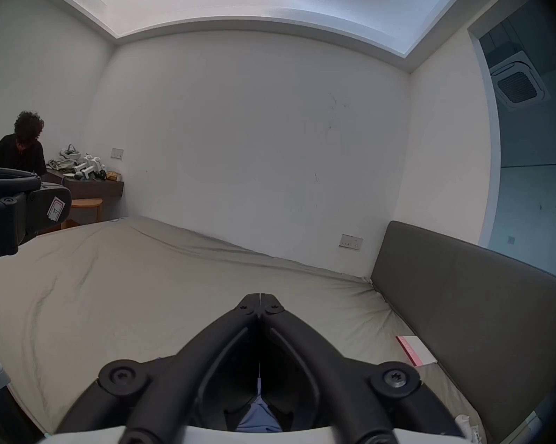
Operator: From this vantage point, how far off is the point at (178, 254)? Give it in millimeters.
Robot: 1032 mm
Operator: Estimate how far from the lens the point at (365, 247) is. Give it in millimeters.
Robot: 1441 mm
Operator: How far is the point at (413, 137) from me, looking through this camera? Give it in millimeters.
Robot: 1237 mm
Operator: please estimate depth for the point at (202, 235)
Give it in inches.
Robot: 57.0 in
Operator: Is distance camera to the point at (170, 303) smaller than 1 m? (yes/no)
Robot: yes
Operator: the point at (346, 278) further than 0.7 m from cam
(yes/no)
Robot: yes
